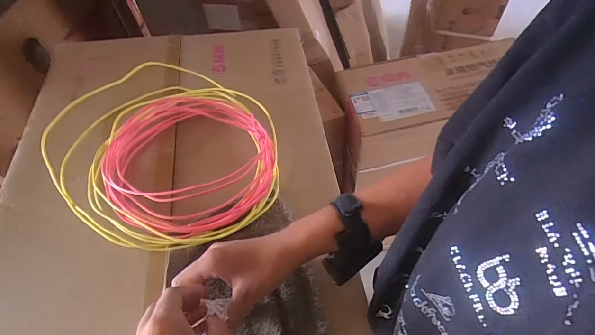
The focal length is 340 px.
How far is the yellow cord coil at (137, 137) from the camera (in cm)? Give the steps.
Endpoints: (42, 156), (278, 156)
True size ~ 33.6 cm
Apparent size = 278 - 42 = 236 px
Distance = focal length * true size / apparent size = 340 * 33.6 / 236 = 48.4 cm
